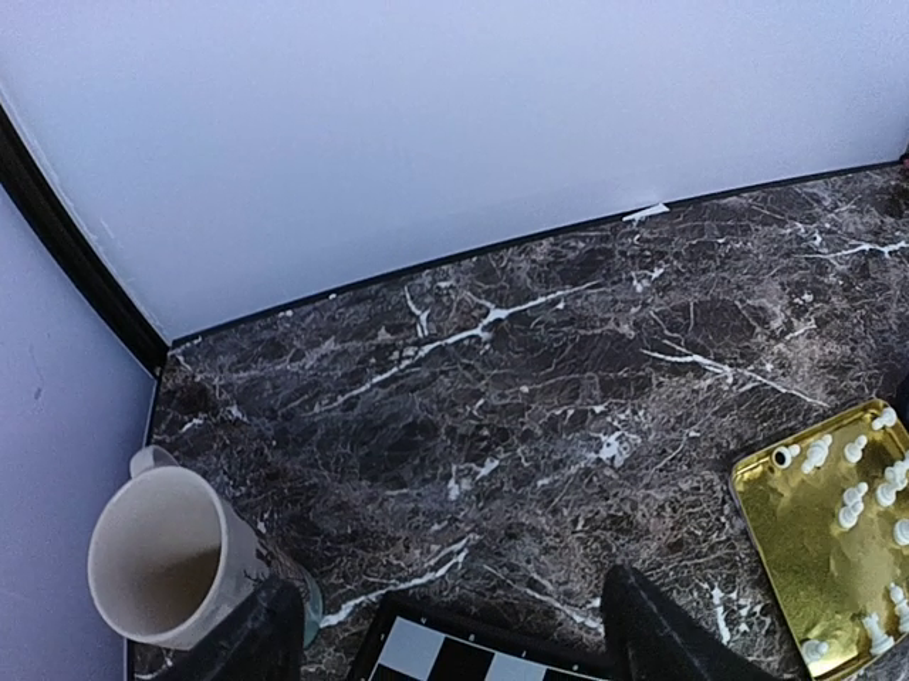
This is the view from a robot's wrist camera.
Aligning the TCP with the chessboard seen at 415,641 requires a shift to the left.
For the tool tip to get to the gold tray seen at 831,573, move it twenty-six centimetres to the right, fifteen centimetres down and eight centimetres forward.
To be in line with the white pawn seen at 854,450, the fingertips should slide thirty-one centimetres to the right.
